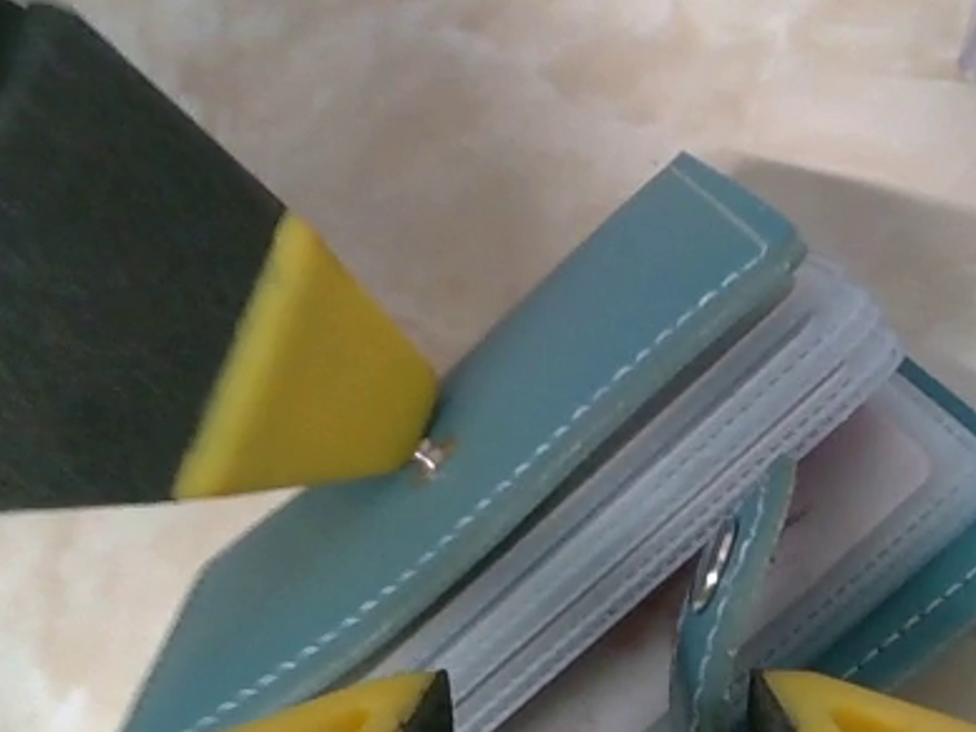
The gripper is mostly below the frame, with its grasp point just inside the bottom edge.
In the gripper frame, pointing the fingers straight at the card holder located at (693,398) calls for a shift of 0.4 inches right and 0.8 inches up.
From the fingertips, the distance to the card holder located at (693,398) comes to 1.4 inches.
